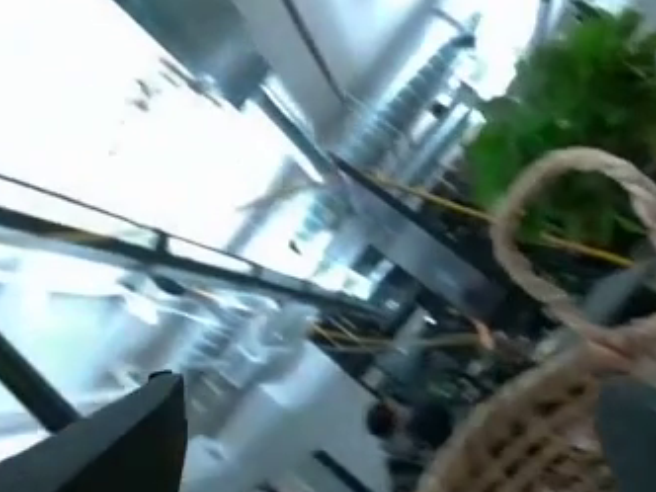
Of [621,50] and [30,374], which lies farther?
[30,374]

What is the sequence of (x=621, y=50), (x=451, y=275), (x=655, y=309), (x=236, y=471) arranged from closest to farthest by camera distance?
1. (x=621, y=50)
2. (x=655, y=309)
3. (x=451, y=275)
4. (x=236, y=471)

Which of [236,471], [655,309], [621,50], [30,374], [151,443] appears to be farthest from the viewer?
[236,471]

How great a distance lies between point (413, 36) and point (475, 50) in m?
0.470

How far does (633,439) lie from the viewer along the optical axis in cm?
9.2

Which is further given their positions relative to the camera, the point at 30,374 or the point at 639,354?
the point at 30,374

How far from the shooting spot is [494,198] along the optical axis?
2.044 feet

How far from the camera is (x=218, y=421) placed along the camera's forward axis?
17.384ft

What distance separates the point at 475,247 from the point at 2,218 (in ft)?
4.930

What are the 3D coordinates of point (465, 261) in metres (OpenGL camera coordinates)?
(0.251, -0.030, -1.154)

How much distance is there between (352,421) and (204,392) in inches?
50.75

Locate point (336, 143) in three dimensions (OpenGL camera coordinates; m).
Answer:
(0.068, 0.779, -4.919)

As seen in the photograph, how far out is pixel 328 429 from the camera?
205.06 inches

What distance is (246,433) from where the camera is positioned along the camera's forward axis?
17.275 ft

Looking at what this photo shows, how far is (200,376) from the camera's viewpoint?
5.377 meters

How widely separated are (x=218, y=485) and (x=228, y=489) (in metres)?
0.091

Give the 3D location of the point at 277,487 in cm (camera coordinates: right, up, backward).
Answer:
(-42.4, -202.5, -517.6)

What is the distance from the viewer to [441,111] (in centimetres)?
486.1

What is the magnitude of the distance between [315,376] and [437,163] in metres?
2.024

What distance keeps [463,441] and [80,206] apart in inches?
82.77

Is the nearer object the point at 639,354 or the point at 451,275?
the point at 639,354

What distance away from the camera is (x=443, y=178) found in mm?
4806

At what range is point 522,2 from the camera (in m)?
4.690
